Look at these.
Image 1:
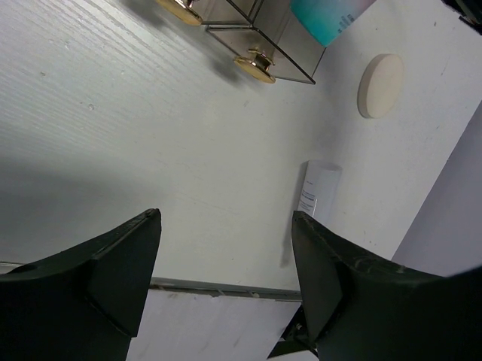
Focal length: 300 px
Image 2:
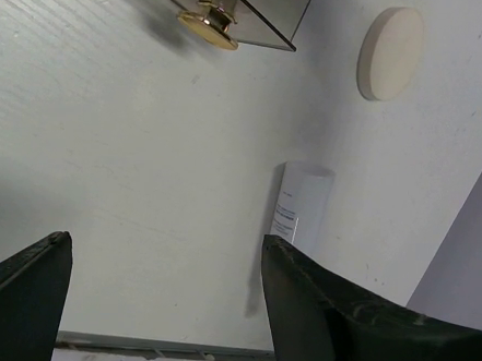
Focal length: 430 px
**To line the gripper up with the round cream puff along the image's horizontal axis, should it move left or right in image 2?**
right

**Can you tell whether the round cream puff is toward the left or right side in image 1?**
right

